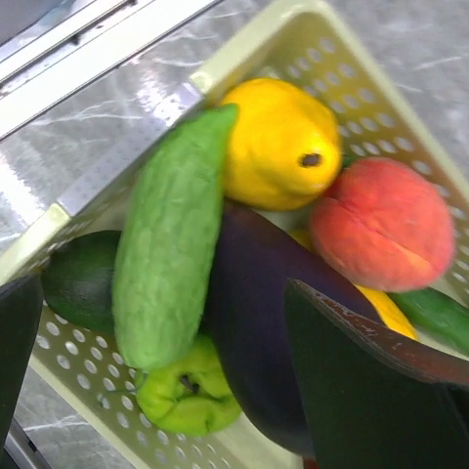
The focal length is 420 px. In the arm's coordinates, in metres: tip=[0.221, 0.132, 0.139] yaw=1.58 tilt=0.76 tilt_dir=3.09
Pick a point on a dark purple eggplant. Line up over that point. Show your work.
Dark purple eggplant: pixel (261, 258)
Spot straight below the gripper: (160, 268)
Gap right in the picture ≈ 0.048 m
Gap up in the picture ≈ 0.002 m
Picture right, in the arm's axes = (cos(yaw), sin(yaw)) = (cos(1.58), sin(1.58)) = (-0.009, 1.000)
Picture up, in the arm's axes = (-sin(yaw), cos(yaw)) = (-1.000, -0.009)
Move = gap right × picture right + gap up × picture up = 0.048 × (-0.009, 1.000) + 0.002 × (-1.000, -0.009) = (-0.002, 0.048) m
Goal = tip + move = (0.221, 0.132) + (-0.002, 0.048) = (0.219, 0.180) m
Length of the move = √((-0.002)² + 0.048²) = 0.048 m
Lined up before the move (within 0.02 m)? 0.048 ≥ 0.02, so no
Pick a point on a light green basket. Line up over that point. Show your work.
Light green basket: pixel (299, 46)
Spot straight below the gripper: (160, 268)
Gap right in the picture ≈ 0.064 m
Gap up in the picture ≈ 0.100 m
Picture right, in the arm's axes = (cos(yaw), sin(yaw)) = (cos(1.58), sin(1.58)) = (-0.009, 1.000)
Picture up, in the arm's axes = (-sin(yaw), cos(yaw)) = (-1.000, -0.009)
Move = gap right × picture right + gap up × picture up = 0.064 × (-0.009, 1.000) + 0.100 × (-1.000, -0.009) = (-0.101, 0.063) m
Goal = tip + move = (0.221, 0.132) + (-0.101, 0.063) = (0.120, 0.195) m
Length of the move = √((-0.101)² + 0.063²) = 0.119 m
Lined up before the move (within 0.02 m)? 0.119 ≥ 0.02, so no
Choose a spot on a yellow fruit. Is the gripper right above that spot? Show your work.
Yellow fruit: pixel (284, 142)
Spot straight below the gripper: (160, 268)
Gap right in the picture ≈ 0.055 m
Gap up in the picture ≈ 0.055 m
Picture right, in the arm's axes = (cos(yaw), sin(yaw)) = (cos(1.58), sin(1.58)) = (-0.009, 1.000)
Picture up, in the arm's axes = (-sin(yaw), cos(yaw)) = (-1.000, -0.009)
Move = gap right × picture right + gap up × picture up = 0.055 × (-0.009, 1.000) + 0.055 × (-1.000, -0.009) = (-0.055, 0.055) m
Goal = tip + move = (0.221, 0.132) + (-0.055, 0.055) = (0.166, 0.187) m
Length of the move = √((-0.055)² + 0.055²) = 0.078 m
Lined up (within 0.02 m)? 0.078 ≥ 0.02, so no
